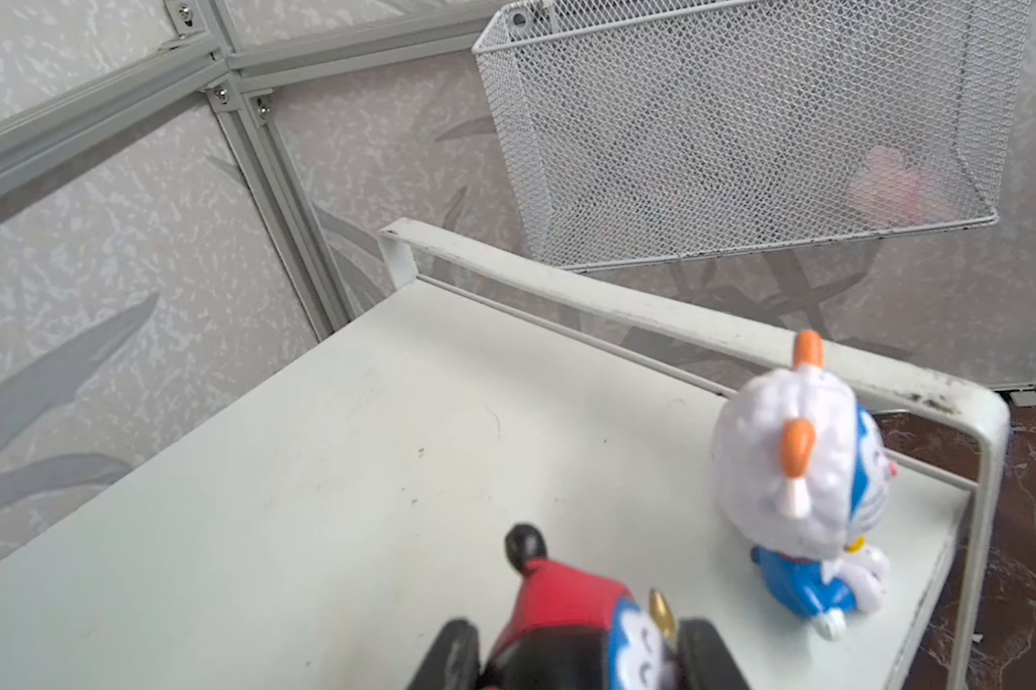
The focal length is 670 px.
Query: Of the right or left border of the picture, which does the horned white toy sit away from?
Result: left
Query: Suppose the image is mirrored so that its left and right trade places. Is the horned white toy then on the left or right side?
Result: left
